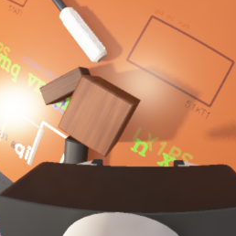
Which has more distance from the camera: the surface at 41,20 or the block near 98,113? Answer: The surface at 41,20.
How far apart are the screwdriver near 78,29 and the plug near 75,151 in real space, point to point? Answer: Roughly 5.1 inches.
I need to know if the screwdriver near 78,29 is closer than 20 inches to the camera. Yes or no? Answer: Yes.
the depth at the surface at 90,114? Answer: Roughly 7.6 inches.
Need to know the nearer one: the surface at 31,141 or the surface at 102,4. Answer: The surface at 102,4.
Tell me which of the plug near 75,151 and the surface at 102,154 is more distant from the lens. Answer: The plug near 75,151.
